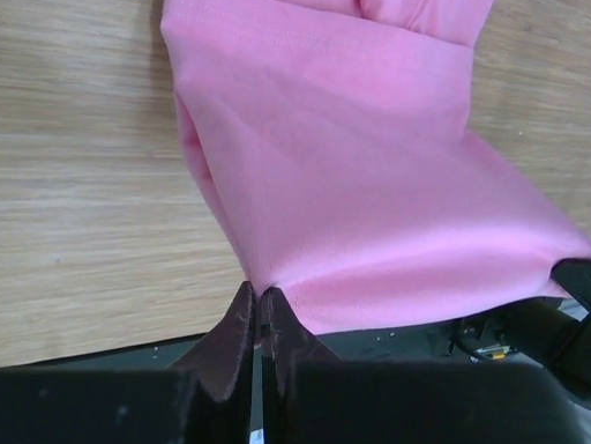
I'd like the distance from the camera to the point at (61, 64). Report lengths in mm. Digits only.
218
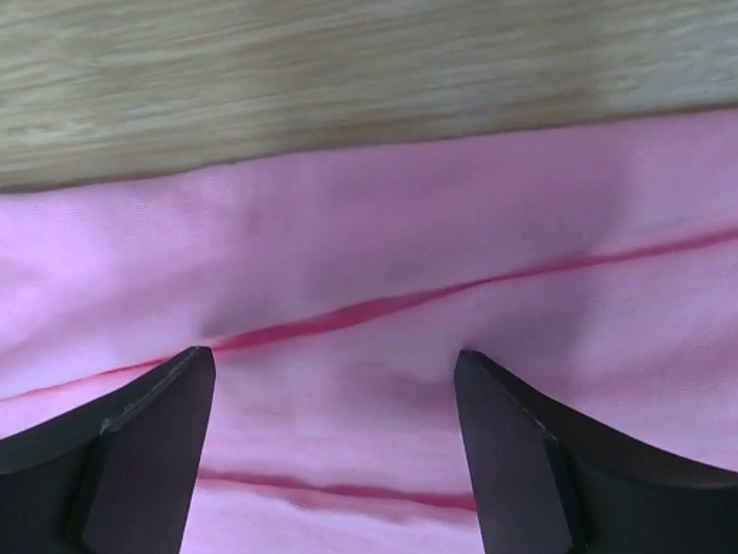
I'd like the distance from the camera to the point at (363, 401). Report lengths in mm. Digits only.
163
